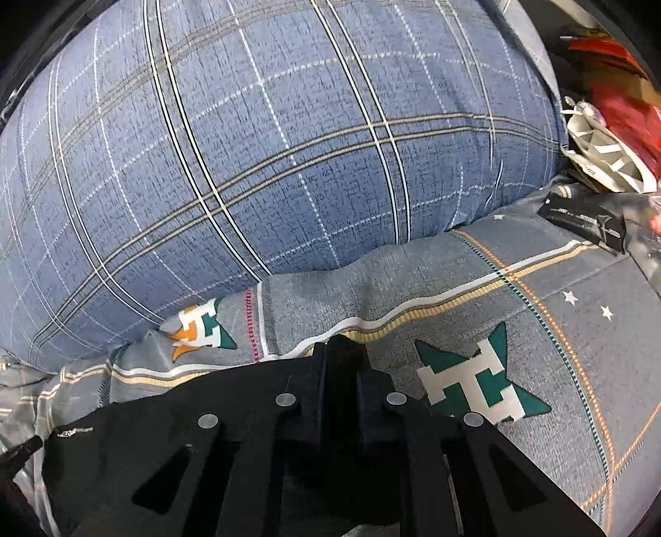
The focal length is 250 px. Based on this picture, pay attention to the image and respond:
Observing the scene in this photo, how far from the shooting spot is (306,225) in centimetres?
21.5

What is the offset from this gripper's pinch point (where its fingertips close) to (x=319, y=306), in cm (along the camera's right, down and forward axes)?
(-1.4, -2.0, 6.8)

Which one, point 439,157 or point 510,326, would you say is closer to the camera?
point 510,326

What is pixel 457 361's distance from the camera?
0.459 feet

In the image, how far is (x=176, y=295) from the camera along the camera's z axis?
22.3cm

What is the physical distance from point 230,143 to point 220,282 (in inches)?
5.05

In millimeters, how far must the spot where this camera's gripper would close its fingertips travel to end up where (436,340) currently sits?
69

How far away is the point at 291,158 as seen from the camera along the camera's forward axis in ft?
0.60

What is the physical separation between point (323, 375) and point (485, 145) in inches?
10.59

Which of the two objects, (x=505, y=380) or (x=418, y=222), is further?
(x=418, y=222)

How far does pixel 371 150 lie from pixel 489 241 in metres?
0.15

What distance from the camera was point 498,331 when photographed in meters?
0.15

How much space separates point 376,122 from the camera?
0.588 ft

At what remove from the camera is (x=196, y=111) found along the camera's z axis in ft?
0.48

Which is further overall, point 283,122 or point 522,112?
point 522,112

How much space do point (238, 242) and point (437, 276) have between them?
173 mm

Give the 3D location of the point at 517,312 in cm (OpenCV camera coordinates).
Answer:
(13.3, 2.1, 15.2)

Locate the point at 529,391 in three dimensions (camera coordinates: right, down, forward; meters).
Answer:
(0.118, 0.066, 0.112)

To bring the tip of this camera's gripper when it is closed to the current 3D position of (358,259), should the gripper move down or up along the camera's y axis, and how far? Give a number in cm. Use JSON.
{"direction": "up", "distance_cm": 5.9}

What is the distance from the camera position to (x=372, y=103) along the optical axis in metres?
0.17

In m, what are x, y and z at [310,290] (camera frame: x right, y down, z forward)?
(-0.022, 0.005, 0.221)

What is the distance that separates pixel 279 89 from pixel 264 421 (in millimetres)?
216

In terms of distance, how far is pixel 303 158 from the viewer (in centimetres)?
18.3

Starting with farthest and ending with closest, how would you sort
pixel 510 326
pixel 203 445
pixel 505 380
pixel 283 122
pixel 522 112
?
pixel 522 112 > pixel 283 122 > pixel 510 326 > pixel 505 380 > pixel 203 445

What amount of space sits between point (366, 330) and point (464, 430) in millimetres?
108

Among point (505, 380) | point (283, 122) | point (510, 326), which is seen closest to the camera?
point (505, 380)

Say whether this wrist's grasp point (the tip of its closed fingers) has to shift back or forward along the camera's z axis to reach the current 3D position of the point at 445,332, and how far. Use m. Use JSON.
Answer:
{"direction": "forward", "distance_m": 0.029}
